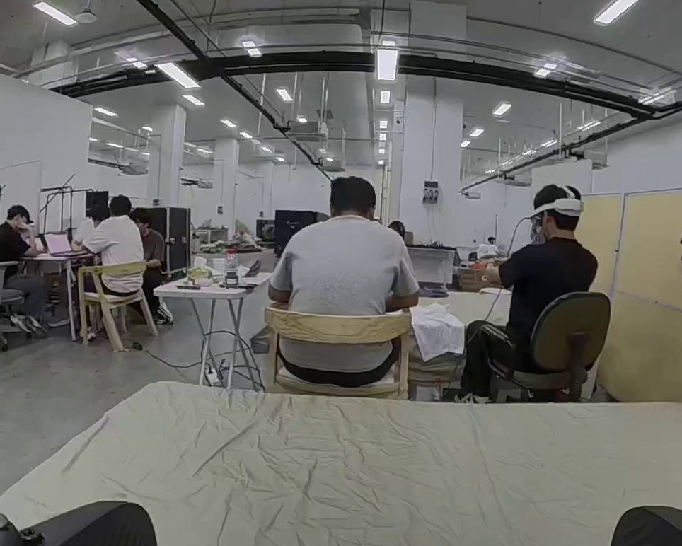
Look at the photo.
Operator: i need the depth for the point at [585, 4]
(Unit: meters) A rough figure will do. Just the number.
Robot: 4.9
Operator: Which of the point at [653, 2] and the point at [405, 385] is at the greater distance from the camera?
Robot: point at [653, 2]
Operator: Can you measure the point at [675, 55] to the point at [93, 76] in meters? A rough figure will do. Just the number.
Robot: 10.8
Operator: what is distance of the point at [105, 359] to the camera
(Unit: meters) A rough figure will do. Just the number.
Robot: 2.7
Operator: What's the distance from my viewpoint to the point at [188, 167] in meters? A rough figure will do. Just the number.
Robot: 7.6
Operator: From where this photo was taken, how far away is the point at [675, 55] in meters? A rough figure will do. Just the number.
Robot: 5.1
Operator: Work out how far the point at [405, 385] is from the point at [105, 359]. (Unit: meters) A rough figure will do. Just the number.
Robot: 2.4
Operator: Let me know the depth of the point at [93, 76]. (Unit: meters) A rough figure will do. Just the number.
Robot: 6.2
